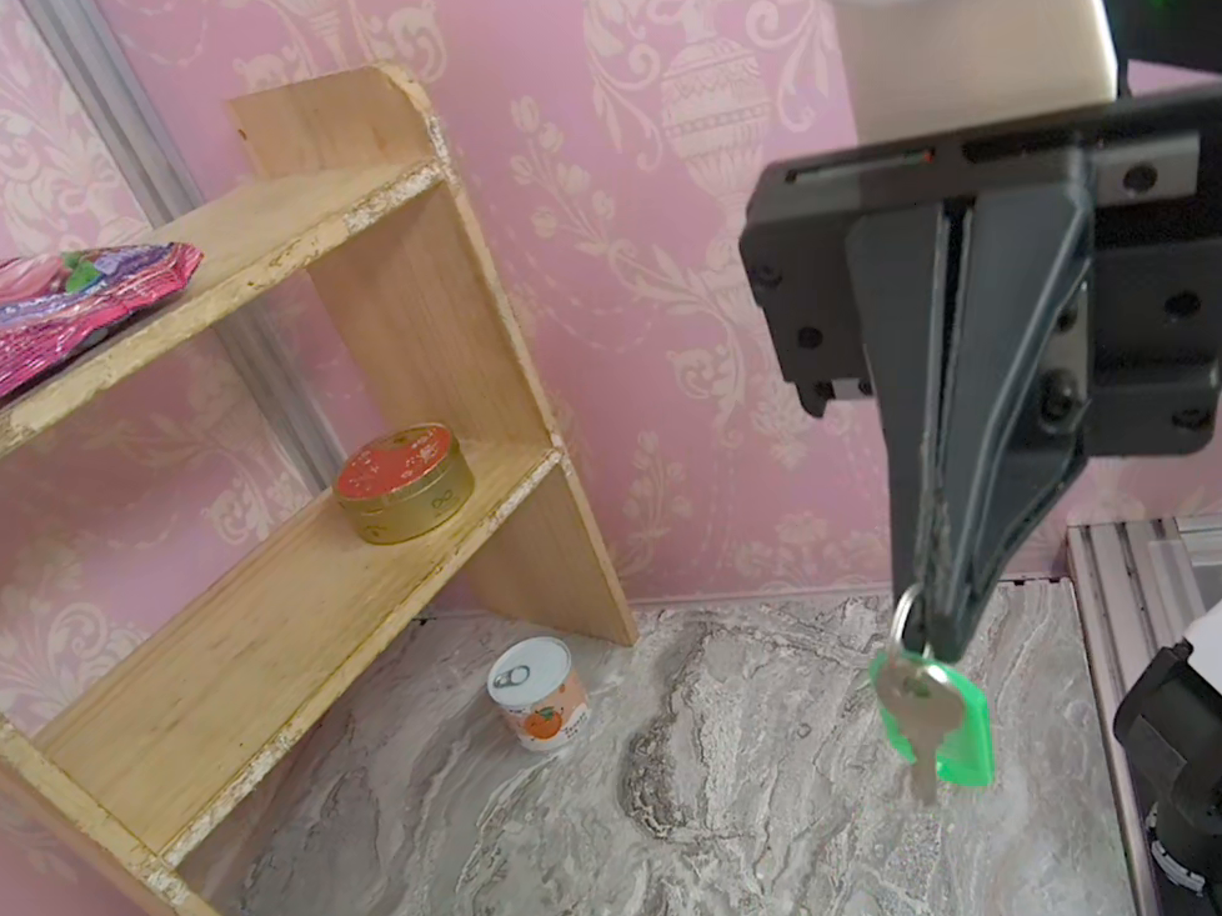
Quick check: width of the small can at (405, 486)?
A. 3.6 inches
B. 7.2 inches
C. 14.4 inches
A
